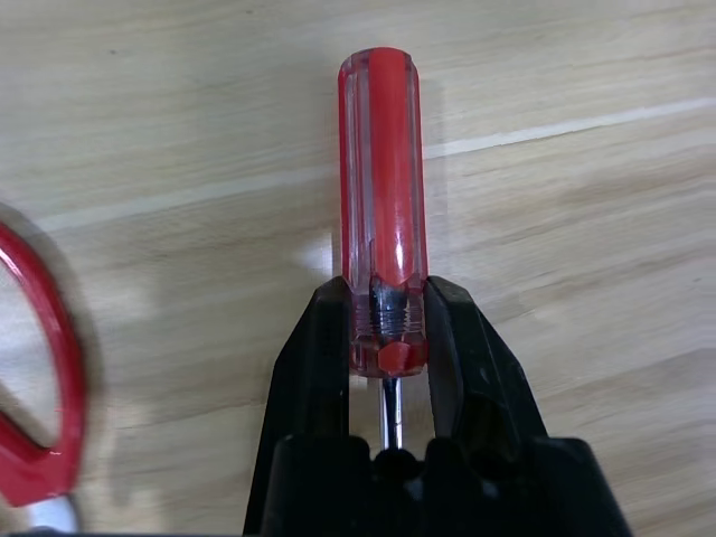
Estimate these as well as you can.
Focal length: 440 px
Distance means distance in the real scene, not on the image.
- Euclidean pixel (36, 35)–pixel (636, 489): 219mm
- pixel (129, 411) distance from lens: 117mm
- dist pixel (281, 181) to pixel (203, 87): 36mm
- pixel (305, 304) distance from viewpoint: 126mm
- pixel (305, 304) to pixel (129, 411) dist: 55mm
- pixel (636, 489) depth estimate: 132mm
